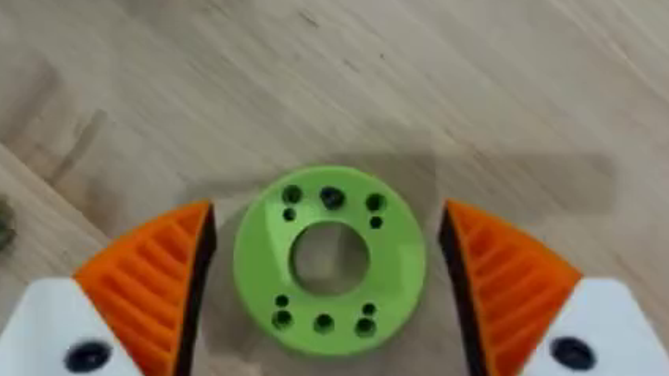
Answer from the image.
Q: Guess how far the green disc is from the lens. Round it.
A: 28 cm.
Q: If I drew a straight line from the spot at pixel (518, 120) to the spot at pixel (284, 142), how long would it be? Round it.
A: 11 cm.
